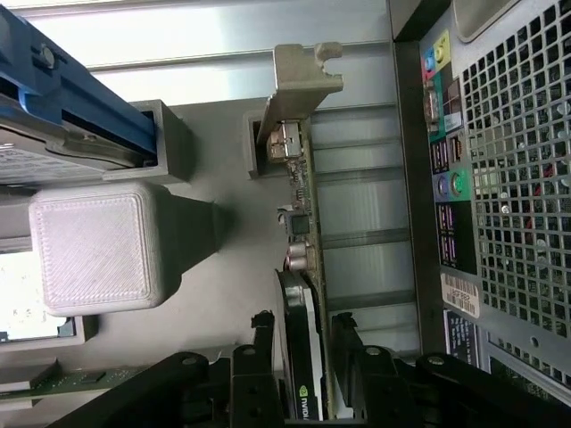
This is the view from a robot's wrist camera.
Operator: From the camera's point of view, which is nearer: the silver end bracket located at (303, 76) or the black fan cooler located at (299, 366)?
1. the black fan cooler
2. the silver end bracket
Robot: 2
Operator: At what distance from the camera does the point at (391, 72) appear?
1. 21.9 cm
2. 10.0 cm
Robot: 1
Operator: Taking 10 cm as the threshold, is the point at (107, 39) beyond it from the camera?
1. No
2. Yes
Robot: 2
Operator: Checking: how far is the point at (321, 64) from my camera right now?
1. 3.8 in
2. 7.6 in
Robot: 1
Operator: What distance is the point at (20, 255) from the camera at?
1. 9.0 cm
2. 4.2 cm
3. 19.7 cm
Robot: 3
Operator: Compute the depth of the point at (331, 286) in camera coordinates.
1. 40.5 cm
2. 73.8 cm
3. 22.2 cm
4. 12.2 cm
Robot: 3
